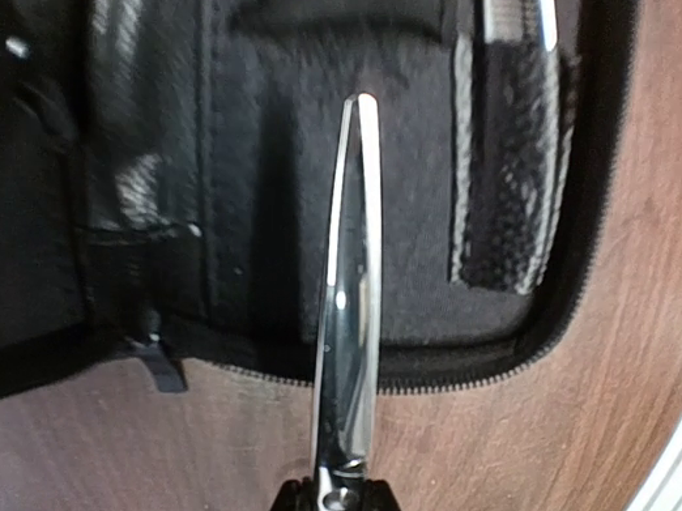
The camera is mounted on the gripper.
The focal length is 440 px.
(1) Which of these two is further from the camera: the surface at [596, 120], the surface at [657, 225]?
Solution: The surface at [657, 225] is further.
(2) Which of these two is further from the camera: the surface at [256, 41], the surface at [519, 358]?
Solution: The surface at [519, 358] is further.
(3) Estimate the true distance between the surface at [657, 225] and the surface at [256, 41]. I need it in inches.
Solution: Around 4.5 inches, point to point.
